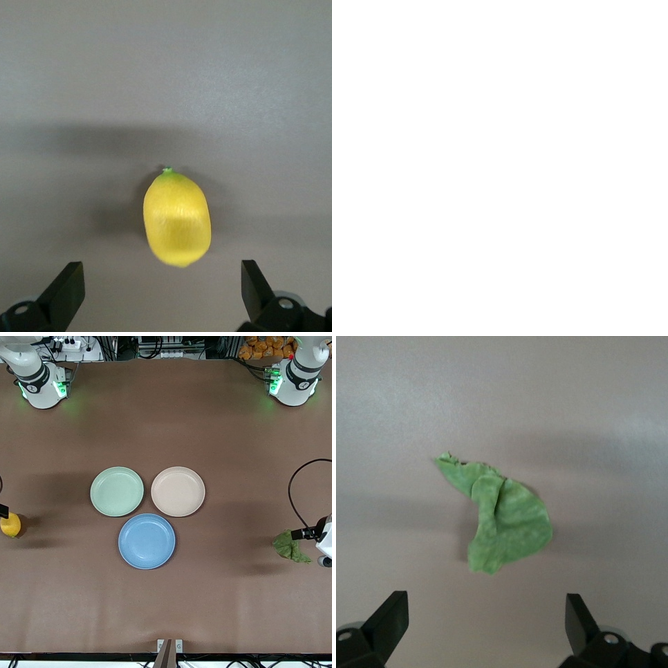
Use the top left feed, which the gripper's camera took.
axial distance tip to the yellow lemon @ 177,219	0.06 m
the yellow lemon @ 177,219 up/down offset (gripper frame)	0.01 m up
